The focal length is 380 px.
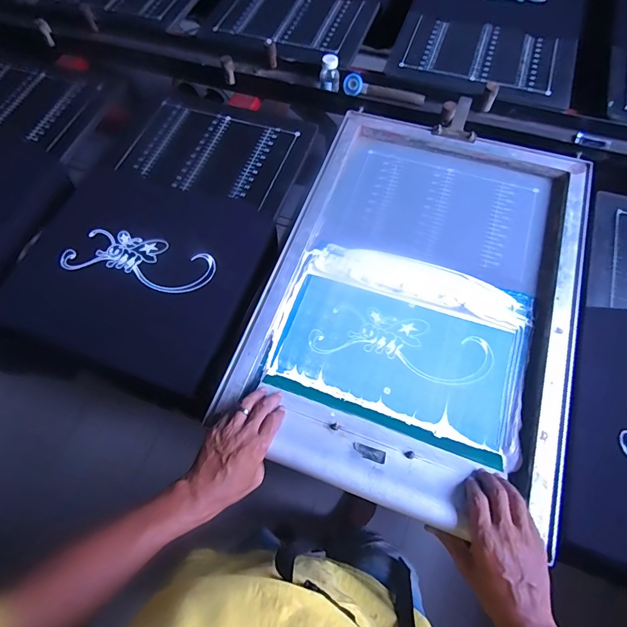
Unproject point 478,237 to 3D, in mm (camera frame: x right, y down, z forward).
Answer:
(287, -132, 652)

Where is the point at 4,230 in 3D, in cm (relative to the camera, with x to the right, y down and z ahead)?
(-60.1, -16.2, 72.9)

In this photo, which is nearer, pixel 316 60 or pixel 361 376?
pixel 361 376

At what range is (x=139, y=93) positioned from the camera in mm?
859

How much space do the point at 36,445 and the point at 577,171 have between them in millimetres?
1741

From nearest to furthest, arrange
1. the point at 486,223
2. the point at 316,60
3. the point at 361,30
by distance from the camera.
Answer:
the point at 486,223, the point at 316,60, the point at 361,30

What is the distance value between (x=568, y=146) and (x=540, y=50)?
29.6 centimetres

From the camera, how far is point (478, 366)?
0.565 m

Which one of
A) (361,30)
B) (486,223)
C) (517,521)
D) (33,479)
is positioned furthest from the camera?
(33,479)

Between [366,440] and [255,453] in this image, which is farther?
[366,440]

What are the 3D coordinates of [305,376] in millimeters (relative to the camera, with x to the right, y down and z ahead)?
(-12, 96, 569)

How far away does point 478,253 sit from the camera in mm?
639

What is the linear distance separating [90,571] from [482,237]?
0.697 m

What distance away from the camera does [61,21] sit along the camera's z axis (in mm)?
873

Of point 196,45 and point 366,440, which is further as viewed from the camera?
point 196,45

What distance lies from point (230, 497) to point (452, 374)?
1.147 feet

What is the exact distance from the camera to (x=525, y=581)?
1.261ft

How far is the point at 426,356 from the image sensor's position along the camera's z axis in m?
0.573

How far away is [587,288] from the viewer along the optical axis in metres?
0.613

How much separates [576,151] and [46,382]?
1.671 metres

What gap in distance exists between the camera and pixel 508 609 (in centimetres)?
37.0

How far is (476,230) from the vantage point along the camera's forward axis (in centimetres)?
65.7

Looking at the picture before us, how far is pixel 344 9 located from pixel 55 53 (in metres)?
0.703
